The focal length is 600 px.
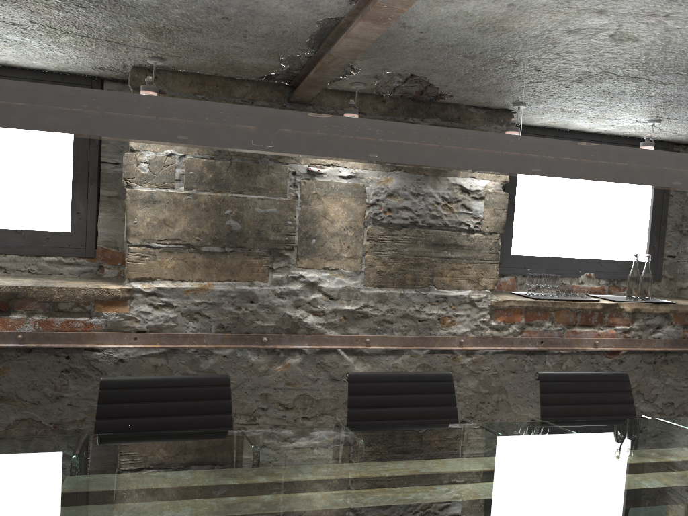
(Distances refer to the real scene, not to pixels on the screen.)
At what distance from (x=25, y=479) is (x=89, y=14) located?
1580mm

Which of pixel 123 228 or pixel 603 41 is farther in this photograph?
pixel 123 228

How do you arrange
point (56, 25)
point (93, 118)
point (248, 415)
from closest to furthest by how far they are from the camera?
point (93, 118)
point (56, 25)
point (248, 415)

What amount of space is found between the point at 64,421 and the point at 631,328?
10.7ft

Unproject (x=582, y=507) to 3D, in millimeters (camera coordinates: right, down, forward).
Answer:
(661, 690, 1648)

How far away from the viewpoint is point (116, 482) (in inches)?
64.0

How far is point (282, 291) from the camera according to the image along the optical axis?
3.13 metres

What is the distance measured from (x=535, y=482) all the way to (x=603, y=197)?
2763mm

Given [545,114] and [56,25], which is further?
[545,114]

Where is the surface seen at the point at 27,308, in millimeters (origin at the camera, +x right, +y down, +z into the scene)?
(-1502, 237, 2826)

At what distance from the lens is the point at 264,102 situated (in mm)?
3050

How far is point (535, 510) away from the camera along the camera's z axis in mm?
1611

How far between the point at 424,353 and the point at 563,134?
1753 mm

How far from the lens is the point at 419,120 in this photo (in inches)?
128

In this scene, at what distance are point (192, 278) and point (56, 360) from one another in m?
0.75

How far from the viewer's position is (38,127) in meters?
1.42

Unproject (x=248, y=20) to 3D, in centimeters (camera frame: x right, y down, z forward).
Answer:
(-34, -84, 212)

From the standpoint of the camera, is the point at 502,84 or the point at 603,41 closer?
the point at 603,41

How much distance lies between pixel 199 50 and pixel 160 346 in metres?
1.41

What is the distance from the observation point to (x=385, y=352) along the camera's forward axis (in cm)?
332

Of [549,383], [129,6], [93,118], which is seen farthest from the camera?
[549,383]

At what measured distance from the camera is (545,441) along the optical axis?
216 cm

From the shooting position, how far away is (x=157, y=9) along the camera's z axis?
2065 millimetres
